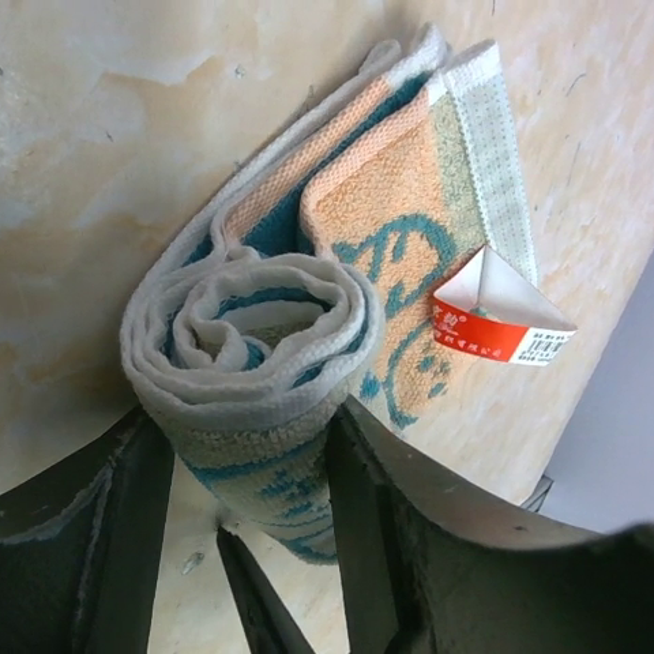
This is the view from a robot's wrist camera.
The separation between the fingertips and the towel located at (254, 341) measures 0.033 m.
